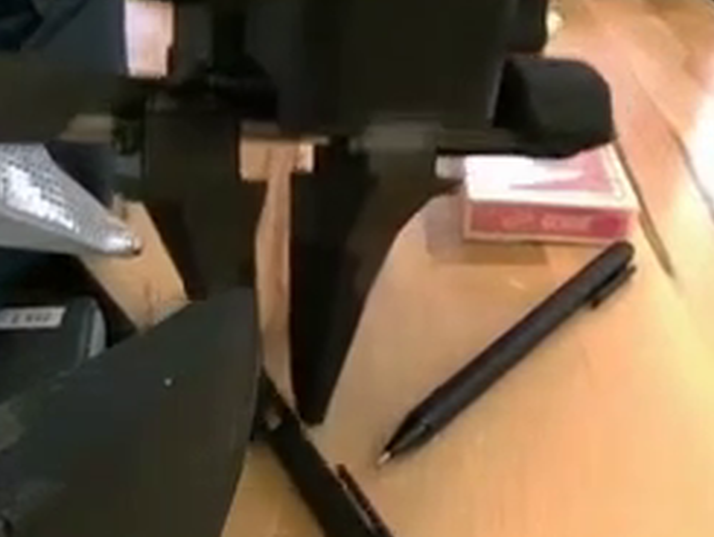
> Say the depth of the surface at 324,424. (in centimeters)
Roughly 28.2 centimeters from the viewpoint.
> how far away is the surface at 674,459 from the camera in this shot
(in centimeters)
26.9 centimeters from the camera.
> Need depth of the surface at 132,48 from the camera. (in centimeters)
50.6 centimeters from the camera.
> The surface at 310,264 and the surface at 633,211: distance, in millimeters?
About 154 millimeters, straight-line.
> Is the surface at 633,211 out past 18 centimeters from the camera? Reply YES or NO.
YES
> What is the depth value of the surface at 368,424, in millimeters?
Somewhere near 282 millimeters.
